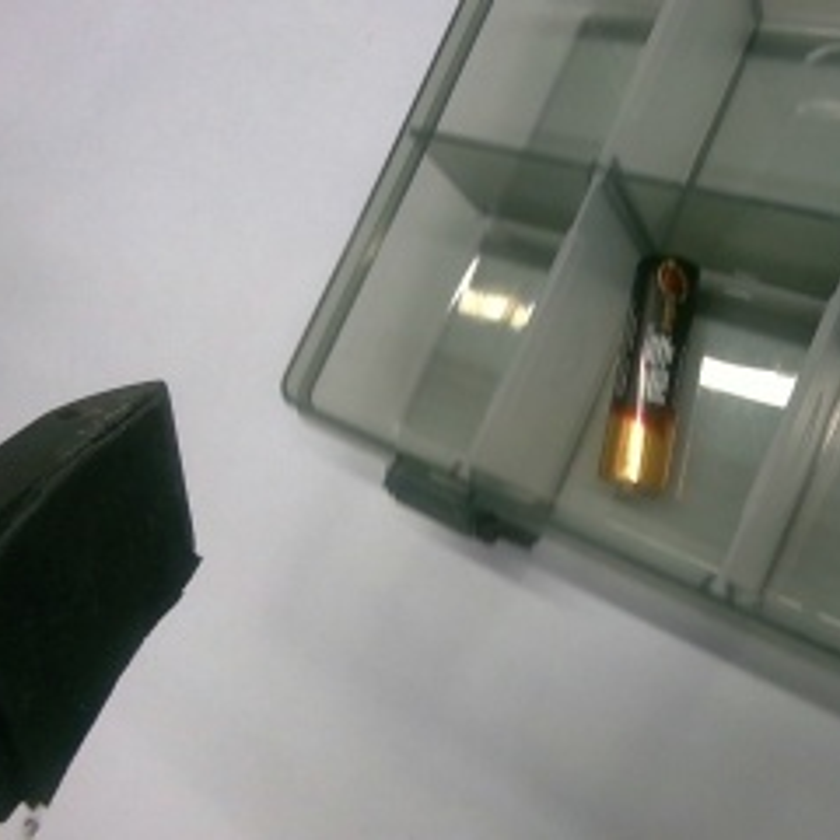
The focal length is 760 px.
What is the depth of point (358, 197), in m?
0.220
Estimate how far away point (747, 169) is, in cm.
17.4
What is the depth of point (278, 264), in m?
0.227
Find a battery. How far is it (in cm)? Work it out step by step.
Location: (663, 288)
Edges: (631, 492), (669, 257)
Size in the image = √((669 − 631)² + (492 − 257)²) = 238 px
Physical size ≈ 5.1 cm
Depth = focal length × physical size / size in the image = 760 × 5.1 / 238 = 16.3 cm
